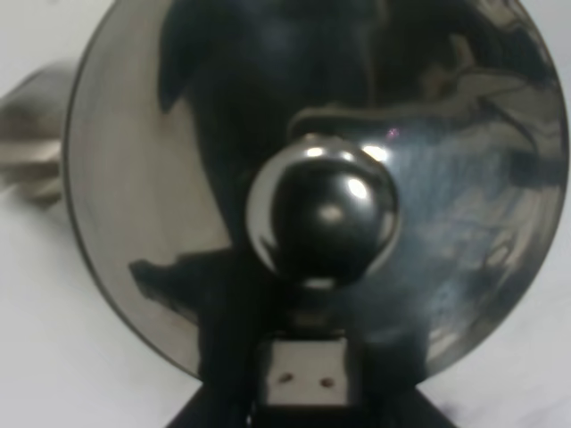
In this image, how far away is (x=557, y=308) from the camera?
0.219 metres

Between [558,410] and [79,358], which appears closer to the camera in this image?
[558,410]

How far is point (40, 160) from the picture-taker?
0.277 meters

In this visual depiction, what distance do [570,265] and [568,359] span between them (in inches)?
1.56

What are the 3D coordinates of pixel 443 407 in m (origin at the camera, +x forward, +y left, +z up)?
(0.244, -0.071, -0.087)

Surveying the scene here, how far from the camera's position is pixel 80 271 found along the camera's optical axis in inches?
11.59

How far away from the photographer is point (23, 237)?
0.302 m

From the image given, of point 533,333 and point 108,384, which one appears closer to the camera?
point 533,333

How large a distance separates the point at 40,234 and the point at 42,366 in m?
0.081

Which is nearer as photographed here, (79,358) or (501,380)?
(501,380)

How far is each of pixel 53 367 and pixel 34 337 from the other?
2.1cm

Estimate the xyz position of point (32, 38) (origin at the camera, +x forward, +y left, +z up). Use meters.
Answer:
(0.271, 0.124, 0.086)

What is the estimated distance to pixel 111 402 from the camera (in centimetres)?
30.8

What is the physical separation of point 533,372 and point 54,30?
267mm

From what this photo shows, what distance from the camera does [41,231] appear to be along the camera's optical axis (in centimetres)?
29.7

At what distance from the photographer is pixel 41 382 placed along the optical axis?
32.2 centimetres

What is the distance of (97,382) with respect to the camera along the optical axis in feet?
1.011

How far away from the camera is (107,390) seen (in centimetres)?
30.7

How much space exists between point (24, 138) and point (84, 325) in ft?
0.345

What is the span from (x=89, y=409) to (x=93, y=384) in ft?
0.056

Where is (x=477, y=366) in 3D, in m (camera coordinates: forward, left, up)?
(0.235, -0.083, -0.066)
